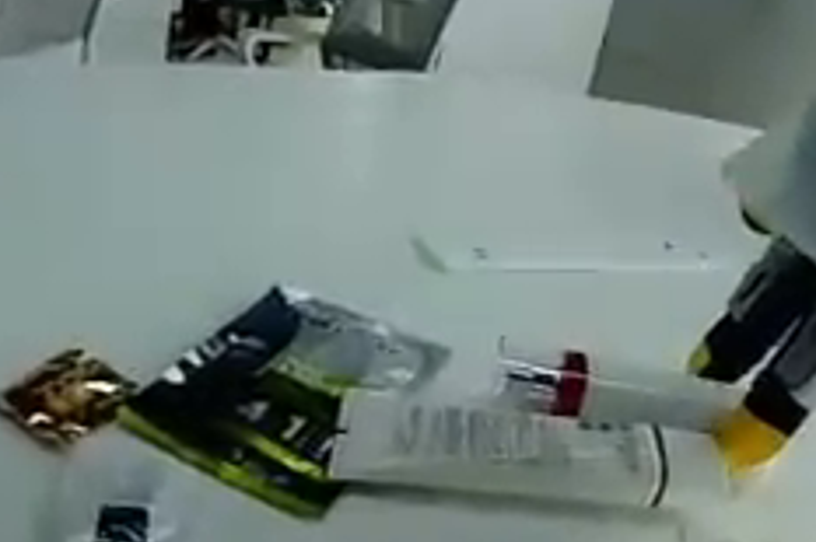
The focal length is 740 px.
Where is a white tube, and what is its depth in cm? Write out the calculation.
Location: (397, 442)
Edge pixels: (340, 435), (723, 471)
Span in the image = sqrt((723 - 340)^2 + (471 - 435)^2) = 385 px
Physical span ≈ 18.4 cm
Distance from the camera = focal length * physical span / span in the image = 740 * 18.4 / 385 = 35.4 cm
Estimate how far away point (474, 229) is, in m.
0.596
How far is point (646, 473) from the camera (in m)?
0.337
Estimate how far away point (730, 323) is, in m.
0.400
